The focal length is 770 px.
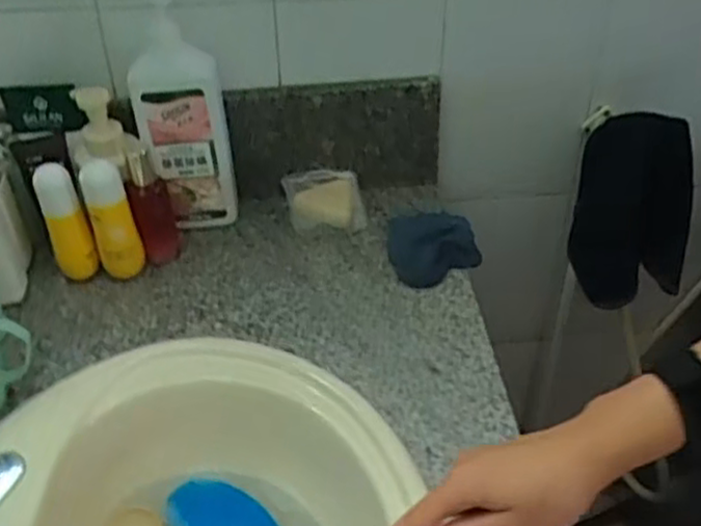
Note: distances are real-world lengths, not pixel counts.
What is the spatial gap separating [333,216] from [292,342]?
19.1 centimetres

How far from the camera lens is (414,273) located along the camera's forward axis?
35.00 inches

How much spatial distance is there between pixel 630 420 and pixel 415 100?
21.84 inches

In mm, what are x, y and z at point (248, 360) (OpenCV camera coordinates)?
(-103, 98, 784)

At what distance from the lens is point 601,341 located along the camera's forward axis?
1227mm

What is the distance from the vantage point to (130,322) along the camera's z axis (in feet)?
2.756

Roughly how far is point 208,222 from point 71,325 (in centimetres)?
20.4

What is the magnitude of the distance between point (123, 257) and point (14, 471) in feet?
1.040

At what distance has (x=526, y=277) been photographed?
3.950 ft

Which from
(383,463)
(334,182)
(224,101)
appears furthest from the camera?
(334,182)

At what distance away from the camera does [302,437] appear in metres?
0.761

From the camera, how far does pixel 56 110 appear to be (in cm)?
84.0

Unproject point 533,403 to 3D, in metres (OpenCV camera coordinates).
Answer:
(0.336, 0.259, 1.420)

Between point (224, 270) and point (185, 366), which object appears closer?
point (185, 366)

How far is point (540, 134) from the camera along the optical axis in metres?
1.108

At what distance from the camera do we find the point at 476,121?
1019 millimetres

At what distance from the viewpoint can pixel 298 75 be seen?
1175 millimetres

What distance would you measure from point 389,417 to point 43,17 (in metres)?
0.563

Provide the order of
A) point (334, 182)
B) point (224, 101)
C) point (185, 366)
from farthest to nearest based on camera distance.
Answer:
point (334, 182), point (224, 101), point (185, 366)

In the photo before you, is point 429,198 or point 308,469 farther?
point 429,198

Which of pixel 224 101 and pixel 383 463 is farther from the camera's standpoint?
pixel 224 101

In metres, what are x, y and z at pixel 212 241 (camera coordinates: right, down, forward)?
(-0.168, -0.026, 0.938)

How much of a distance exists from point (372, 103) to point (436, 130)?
119 mm
